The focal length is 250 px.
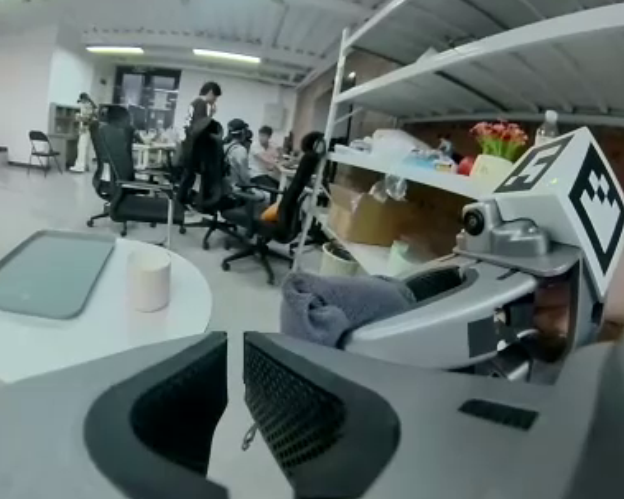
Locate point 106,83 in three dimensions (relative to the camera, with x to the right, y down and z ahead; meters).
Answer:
(-4.082, -3.475, 3.229)

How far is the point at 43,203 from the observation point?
1701mm

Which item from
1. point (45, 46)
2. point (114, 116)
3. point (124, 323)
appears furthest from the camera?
point (45, 46)

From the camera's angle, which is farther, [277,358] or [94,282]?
[94,282]

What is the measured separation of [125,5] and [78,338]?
450.9 centimetres

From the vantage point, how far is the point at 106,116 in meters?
1.264

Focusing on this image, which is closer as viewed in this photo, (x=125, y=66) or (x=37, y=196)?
(x=37, y=196)

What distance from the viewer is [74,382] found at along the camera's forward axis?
1.94 inches

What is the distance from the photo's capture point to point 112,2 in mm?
1663

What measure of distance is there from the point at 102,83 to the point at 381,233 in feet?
19.537

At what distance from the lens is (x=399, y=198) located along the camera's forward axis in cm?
94.3

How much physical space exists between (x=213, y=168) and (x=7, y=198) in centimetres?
266.7

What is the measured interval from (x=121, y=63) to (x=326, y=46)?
418.9 cm

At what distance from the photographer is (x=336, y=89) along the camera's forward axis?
64.54 inches

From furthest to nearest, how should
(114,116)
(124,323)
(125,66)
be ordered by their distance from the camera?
(125,66) > (114,116) > (124,323)

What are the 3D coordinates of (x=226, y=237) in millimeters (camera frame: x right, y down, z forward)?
(-821, -102, 2319)

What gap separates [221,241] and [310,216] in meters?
0.897

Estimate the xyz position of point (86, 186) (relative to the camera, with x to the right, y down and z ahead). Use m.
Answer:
(-3.188, -0.837, 2.513)

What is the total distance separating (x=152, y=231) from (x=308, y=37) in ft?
12.392

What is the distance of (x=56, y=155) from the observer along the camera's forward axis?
2.557m

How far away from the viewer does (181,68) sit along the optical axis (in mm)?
3643

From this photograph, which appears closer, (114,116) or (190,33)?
(114,116)

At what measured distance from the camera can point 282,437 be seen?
9.3 cm
